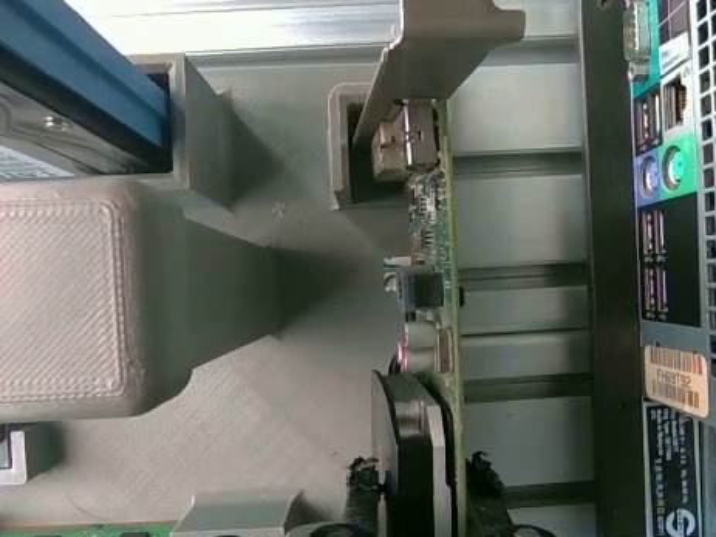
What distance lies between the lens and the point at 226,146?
0.688ft

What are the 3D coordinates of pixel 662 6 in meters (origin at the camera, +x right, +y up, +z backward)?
(0.087, 0.075, -0.173)

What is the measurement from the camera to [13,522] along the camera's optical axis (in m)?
0.212

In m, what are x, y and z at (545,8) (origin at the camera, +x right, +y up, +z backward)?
(0.066, 0.091, -0.215)

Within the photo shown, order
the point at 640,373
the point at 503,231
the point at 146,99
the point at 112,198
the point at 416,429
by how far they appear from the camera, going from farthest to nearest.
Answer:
1. the point at 503,231
2. the point at 640,373
3. the point at 146,99
4. the point at 416,429
5. the point at 112,198

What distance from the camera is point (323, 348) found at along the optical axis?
0.211 meters

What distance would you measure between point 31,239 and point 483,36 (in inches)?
2.65

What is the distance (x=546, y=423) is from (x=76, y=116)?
0.566ft

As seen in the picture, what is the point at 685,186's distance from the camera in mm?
164

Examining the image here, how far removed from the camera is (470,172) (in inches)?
8.49

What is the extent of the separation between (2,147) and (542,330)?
0.169 m

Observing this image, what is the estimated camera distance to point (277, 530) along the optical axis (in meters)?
0.186

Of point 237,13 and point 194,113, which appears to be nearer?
point 194,113

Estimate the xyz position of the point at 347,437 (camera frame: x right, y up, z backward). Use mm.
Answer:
(-4, -59, -210)

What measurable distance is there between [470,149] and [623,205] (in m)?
0.055

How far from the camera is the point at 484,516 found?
120 millimetres

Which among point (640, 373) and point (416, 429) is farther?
point (640, 373)

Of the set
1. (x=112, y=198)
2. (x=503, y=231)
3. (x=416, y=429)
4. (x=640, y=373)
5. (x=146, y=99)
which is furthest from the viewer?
(x=503, y=231)

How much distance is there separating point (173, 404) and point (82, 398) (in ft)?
0.485

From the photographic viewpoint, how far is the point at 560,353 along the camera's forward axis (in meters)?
0.212

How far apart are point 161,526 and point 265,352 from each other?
69mm

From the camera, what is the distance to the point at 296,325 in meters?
0.212

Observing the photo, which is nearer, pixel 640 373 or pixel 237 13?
pixel 640 373
